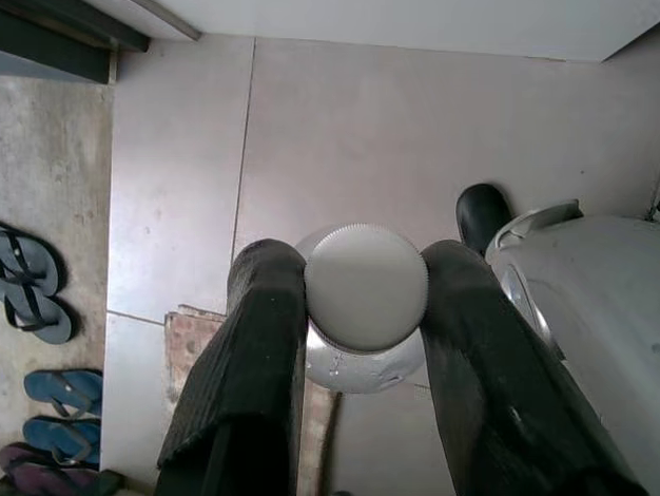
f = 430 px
From this vantage point, how far off is point column 647, row 15?
=> 41.1 centimeters
How far back from the lens is the tiled floor at column 341, row 132?
=> 64.5 centimeters
Which one is deeper in the image, point column 284, row 302 or point column 433, row 26?
=> point column 433, row 26
